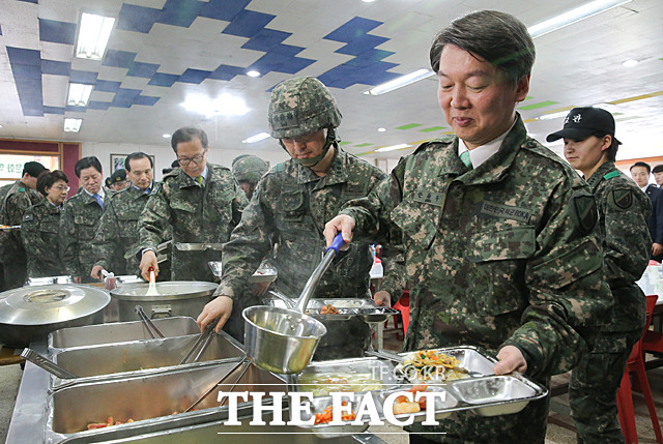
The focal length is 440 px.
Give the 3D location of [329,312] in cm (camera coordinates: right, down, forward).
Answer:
(-1, 34, 167)

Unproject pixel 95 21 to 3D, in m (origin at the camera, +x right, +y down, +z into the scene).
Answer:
(-2.47, -2.11, 4.66)

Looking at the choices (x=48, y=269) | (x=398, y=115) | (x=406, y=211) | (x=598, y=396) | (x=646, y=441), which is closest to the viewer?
(x=406, y=211)

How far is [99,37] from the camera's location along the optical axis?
509 centimetres

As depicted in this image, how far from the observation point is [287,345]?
885 millimetres

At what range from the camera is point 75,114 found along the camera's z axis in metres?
8.54

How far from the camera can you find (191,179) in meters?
2.88

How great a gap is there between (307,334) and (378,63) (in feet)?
18.6

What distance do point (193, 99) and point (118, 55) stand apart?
1948 mm

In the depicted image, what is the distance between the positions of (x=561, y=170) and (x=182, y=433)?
3.42 feet

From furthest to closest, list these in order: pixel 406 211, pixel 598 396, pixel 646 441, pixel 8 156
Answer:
1. pixel 8 156
2. pixel 646 441
3. pixel 598 396
4. pixel 406 211

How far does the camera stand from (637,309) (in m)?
2.18

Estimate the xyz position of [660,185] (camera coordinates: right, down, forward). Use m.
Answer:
(5.28, -0.58, 7.12)

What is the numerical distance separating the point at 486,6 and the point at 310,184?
3670 mm

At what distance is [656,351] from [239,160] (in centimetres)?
429

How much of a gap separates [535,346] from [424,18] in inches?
180

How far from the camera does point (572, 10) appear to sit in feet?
15.0

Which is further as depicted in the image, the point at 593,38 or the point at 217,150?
the point at 217,150

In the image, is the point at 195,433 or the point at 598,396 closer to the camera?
the point at 195,433

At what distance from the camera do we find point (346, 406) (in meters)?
0.76

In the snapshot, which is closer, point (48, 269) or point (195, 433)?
point (195, 433)

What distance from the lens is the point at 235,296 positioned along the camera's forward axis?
1612 millimetres

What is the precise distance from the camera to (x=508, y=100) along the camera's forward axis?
1062 millimetres
